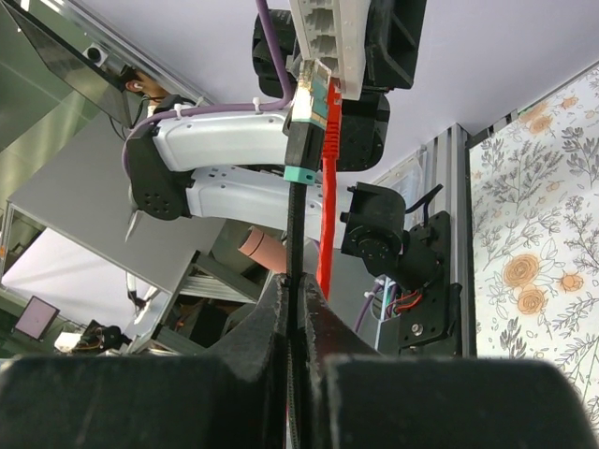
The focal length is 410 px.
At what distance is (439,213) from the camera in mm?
578

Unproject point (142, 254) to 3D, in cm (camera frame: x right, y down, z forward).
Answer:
(-87.2, 16.9, 223.9)

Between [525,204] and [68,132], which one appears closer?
[525,204]

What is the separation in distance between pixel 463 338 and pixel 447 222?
0.17 metres

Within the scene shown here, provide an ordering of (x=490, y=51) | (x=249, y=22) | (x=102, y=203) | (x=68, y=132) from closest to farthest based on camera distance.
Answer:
(x=490, y=51), (x=249, y=22), (x=102, y=203), (x=68, y=132)

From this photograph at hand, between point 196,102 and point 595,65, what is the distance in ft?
2.09

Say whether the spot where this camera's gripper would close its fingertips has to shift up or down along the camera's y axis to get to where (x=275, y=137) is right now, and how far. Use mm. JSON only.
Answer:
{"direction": "up", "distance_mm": 106}

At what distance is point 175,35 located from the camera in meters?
0.71

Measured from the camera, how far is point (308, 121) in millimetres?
134

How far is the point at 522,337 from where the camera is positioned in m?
0.38

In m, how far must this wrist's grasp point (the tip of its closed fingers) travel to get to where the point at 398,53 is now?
0.15

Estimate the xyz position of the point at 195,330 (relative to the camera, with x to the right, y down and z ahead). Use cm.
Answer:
(-70.7, 72.0, 272.6)

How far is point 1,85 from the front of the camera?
3.08 metres

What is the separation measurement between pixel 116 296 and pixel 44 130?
62.23 inches

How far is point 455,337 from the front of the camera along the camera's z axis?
43.8cm

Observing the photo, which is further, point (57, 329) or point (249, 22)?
point (57, 329)

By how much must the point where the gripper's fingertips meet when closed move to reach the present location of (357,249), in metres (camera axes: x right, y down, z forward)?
(0.069, 0.009, 0.323)

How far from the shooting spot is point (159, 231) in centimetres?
232.0

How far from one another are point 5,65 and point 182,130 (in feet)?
11.02

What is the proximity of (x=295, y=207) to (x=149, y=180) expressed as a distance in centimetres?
38.0

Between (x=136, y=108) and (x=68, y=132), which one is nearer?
(x=136, y=108)

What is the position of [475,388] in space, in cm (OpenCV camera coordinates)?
(1.4, 1.3, 3.2)

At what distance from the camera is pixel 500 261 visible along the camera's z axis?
0.45 metres

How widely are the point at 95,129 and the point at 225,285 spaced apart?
1177 millimetres

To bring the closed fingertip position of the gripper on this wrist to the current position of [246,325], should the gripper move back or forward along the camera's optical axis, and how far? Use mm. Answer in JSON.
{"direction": "back", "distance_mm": 56}

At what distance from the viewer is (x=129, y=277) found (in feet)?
10.30

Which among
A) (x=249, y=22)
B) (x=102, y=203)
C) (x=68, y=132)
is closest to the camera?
(x=249, y=22)
